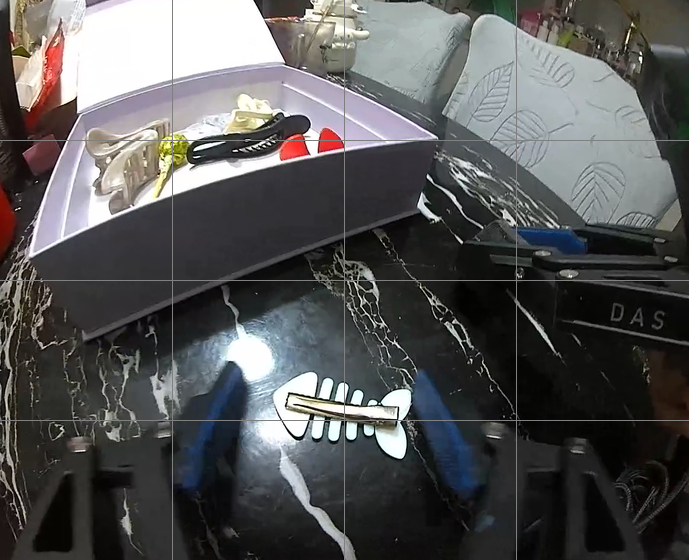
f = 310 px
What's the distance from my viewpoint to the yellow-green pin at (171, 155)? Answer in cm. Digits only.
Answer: 20.0
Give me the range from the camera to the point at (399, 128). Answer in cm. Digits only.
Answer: 19.2
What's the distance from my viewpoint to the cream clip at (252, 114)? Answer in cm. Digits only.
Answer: 22.6
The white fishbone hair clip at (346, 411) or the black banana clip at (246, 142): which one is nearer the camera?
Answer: white fishbone hair clip
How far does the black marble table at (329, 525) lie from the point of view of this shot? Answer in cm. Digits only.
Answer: 8.7
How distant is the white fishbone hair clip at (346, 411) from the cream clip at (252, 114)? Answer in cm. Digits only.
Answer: 23.3
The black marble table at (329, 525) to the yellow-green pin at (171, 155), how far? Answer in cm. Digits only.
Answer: 25.3
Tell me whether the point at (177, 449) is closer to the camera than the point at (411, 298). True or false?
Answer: true
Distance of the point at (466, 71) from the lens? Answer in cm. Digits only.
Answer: 42.5
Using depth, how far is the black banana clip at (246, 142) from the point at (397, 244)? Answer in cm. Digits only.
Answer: 14.4
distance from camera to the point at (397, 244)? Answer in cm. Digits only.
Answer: 18.8
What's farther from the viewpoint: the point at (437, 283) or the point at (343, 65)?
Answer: point at (343, 65)
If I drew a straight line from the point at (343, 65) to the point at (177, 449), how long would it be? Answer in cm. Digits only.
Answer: 60.4
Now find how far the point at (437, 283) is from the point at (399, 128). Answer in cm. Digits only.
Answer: 10.8
